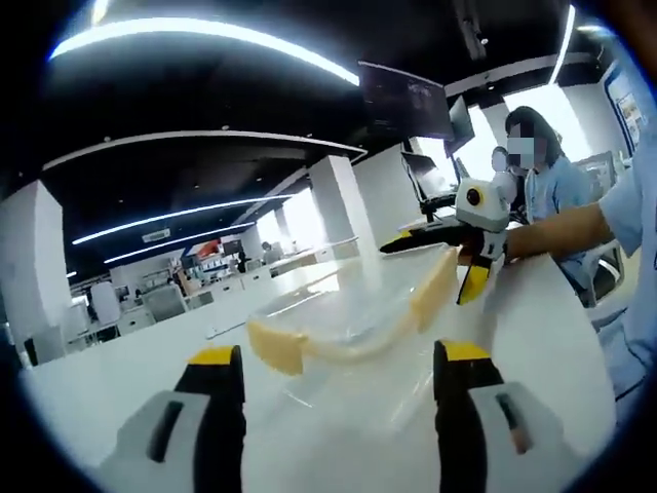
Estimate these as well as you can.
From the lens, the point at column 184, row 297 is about 1.81 metres away.
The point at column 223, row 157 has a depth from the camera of 3.17 metres.
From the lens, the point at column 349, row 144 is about 4.32 metres away.
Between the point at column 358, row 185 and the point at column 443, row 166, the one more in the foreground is the point at column 443, row 166.
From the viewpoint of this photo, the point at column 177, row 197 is 3.59 metres away.
